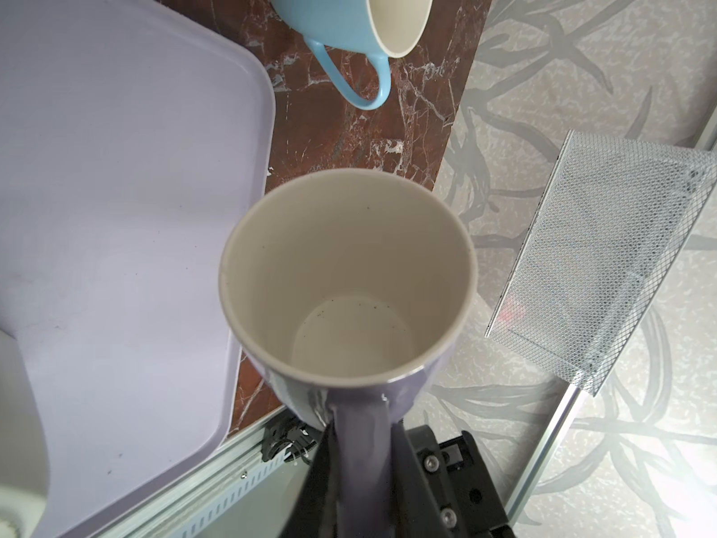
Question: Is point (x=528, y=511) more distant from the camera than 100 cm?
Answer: no

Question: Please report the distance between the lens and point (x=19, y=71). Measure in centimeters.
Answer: 15.0 cm

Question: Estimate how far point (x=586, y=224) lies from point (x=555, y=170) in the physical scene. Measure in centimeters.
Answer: 13.7 cm

